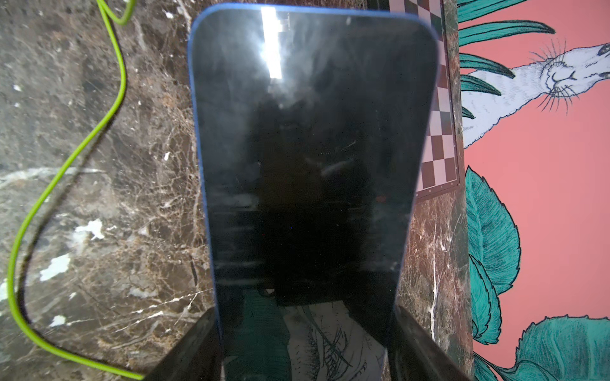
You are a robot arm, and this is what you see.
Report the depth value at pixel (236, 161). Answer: approximately 2.6 in
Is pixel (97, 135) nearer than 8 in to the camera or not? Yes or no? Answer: yes
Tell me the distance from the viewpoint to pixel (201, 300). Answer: approximately 6.3 in
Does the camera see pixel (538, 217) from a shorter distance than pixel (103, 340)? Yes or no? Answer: no
